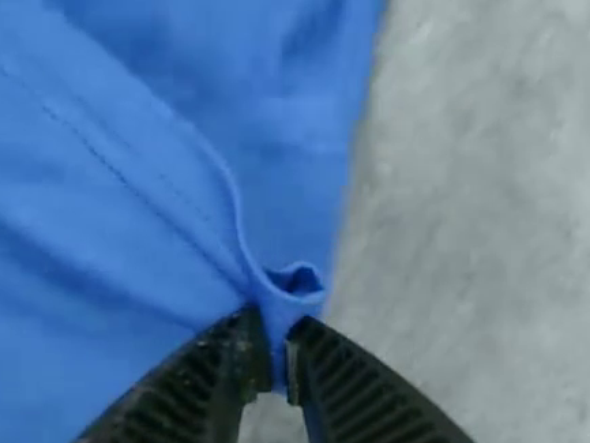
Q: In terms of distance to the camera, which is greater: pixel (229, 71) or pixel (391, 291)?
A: Of the pair pixel (229, 71) and pixel (391, 291), the one farther out is pixel (391, 291).
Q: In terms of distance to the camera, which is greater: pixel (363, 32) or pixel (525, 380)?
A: Of the pair pixel (363, 32) and pixel (525, 380), the one farther out is pixel (525, 380).
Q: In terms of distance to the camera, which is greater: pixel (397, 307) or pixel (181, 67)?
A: Of the pair pixel (397, 307) and pixel (181, 67), the one farther out is pixel (397, 307).
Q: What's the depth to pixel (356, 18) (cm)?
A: Relative to the camera, pixel (356, 18) sits at a depth of 21.1 cm.
